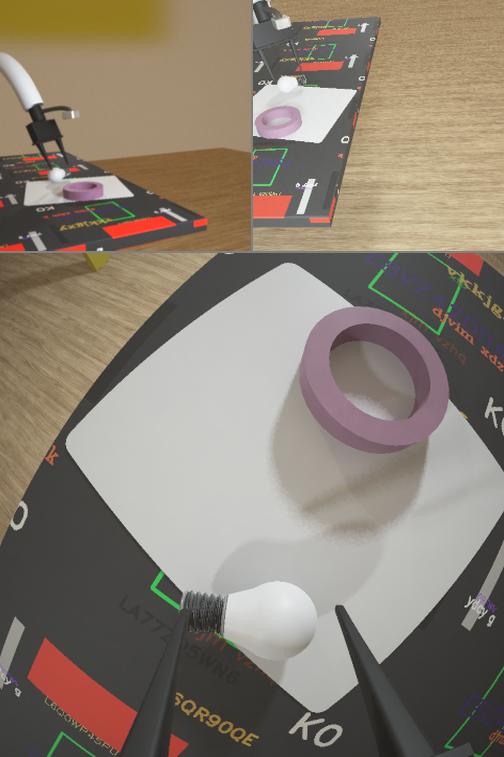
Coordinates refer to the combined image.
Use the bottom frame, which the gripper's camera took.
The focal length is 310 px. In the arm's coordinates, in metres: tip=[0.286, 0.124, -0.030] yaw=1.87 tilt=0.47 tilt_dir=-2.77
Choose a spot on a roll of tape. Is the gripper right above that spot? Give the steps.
Roll of tape: pixel (346, 414)
Spot straight below the gripper: (262, 608)
Offset right in the picture ≈ 0.053 m
Offset up in the picture ≈ 0.109 m
Picture right, in the arm's axes = (cos(yaw), sin(yaw)) = (cos(1.87), sin(1.87)) = (-0.295, 0.956)
Picture up, in the arm's axes = (-sin(yaw), cos(yaw)) = (-0.956, -0.295)
Move = offset right × picture right + offset up × picture up = 0.053 × (-0.295, 0.956) + 0.109 × (-0.956, -0.295) = (-0.120, 0.019) m
Target = tip + move = (0.286, 0.124) + (-0.120, 0.019) = (0.166, 0.143) m
Distance to move = √((-0.120)² + 0.019²) = 0.121 m
Lined up (within 0.02 m)? 0.121 ≥ 0.02, so no
